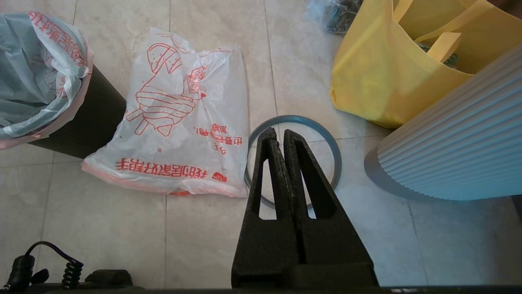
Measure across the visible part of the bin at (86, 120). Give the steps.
Physical size ≈ 18.4 cm
Endpoints: (60, 152), (114, 88)
Size in the image = sqrt((114 - 60)^2 + (152 - 88)^2) = 84 px
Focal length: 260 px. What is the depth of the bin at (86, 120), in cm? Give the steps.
Distance = focal length * physical size / size in the image = 260 * 18.4 / 84 = 57.0 cm
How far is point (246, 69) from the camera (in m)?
0.775
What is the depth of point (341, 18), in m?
0.751
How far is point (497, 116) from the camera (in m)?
0.311
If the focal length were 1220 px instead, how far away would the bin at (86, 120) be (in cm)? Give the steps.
Distance = focal length * physical size / size in the image = 1220 * 18.4 / 84 = 267.2 cm
